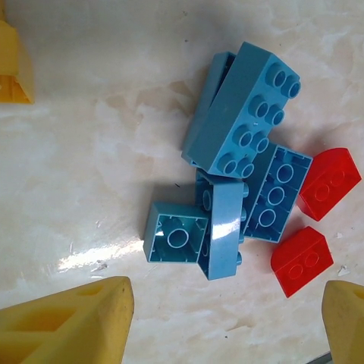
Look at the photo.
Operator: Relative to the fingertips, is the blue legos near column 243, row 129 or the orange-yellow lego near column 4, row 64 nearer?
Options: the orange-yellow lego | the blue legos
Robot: the blue legos
